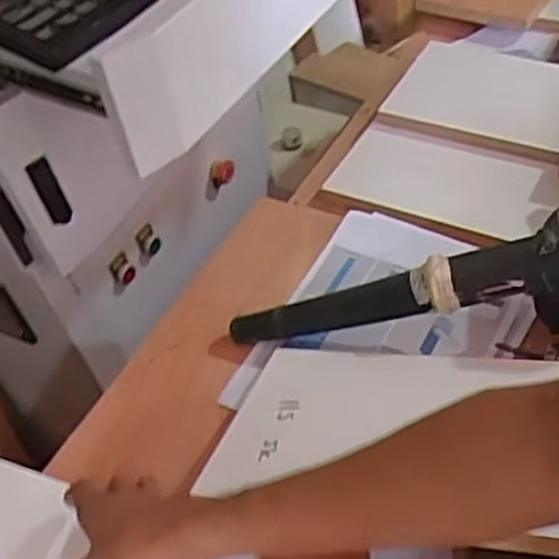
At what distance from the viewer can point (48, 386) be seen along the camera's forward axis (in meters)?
1.17

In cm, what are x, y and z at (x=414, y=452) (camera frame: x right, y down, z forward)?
(7.8, 10.0, 41.6)

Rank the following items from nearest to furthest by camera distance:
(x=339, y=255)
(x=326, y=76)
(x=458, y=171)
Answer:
(x=339, y=255), (x=458, y=171), (x=326, y=76)

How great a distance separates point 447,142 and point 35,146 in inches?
19.13

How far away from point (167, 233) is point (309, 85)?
0.83 metres

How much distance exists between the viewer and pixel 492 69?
998 millimetres

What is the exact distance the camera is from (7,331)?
109.6 cm

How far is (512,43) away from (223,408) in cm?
72.1

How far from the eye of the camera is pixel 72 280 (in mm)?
995

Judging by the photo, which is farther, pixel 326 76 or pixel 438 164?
pixel 326 76

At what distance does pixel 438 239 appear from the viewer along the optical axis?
0.80 meters

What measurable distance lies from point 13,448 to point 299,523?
3.270 ft

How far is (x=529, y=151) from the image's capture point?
34.61 inches

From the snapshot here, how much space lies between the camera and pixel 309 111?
1.60 meters

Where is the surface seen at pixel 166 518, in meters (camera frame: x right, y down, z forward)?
(-0.070, 0.151, 0.467)

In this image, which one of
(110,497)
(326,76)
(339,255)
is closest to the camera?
(110,497)

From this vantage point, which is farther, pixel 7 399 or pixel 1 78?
pixel 7 399

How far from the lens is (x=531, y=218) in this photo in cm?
82.3

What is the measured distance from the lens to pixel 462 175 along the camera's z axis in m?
0.88

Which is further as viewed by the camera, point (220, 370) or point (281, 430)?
point (220, 370)

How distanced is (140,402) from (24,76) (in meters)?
0.31

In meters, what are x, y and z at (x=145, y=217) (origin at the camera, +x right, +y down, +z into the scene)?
(-0.182, -0.084, 1.067)

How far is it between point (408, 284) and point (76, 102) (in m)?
0.34
